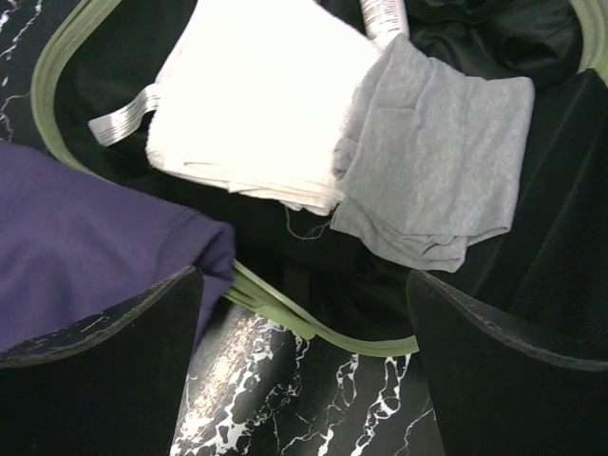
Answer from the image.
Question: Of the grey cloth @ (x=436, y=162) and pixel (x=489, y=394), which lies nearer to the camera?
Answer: Pixel (x=489, y=394).

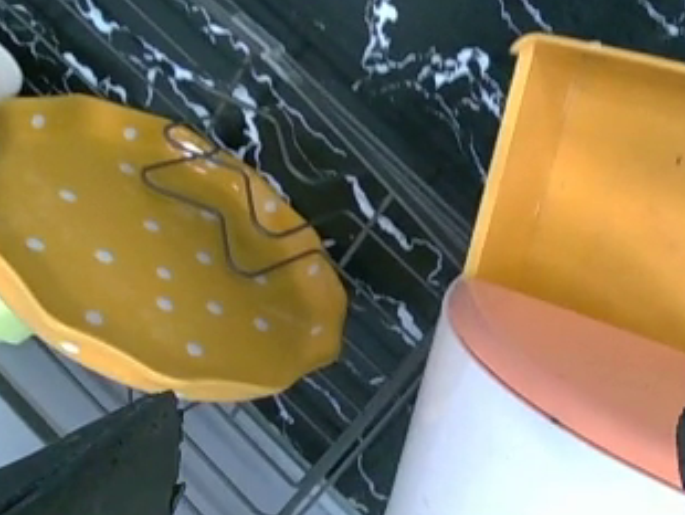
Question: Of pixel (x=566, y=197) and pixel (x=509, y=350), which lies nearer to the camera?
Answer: Pixel (x=509, y=350).

